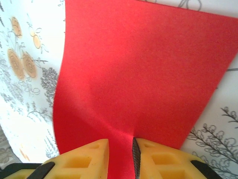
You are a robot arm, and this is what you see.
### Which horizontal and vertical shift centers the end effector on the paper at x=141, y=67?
0.9 centimeters to the right; 5.1 centimeters up

